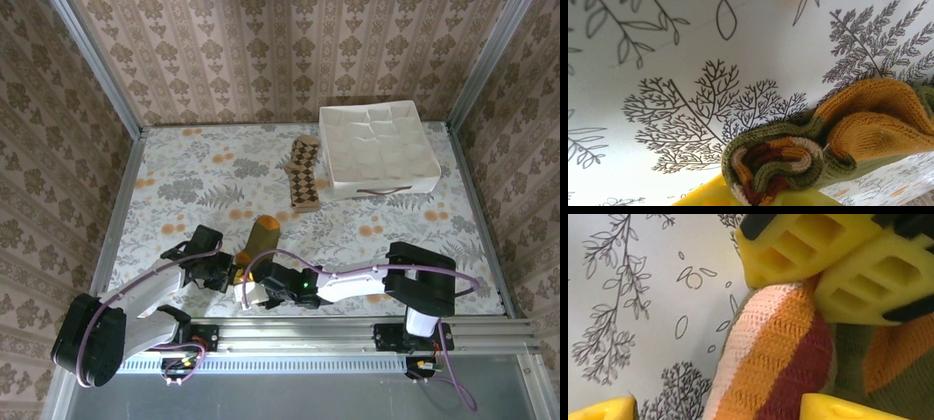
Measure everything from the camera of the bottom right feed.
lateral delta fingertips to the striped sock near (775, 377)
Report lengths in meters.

Estimate: 0.015 m right.

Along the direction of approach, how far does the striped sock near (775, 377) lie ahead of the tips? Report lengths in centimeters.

Approximately 1.0 cm.

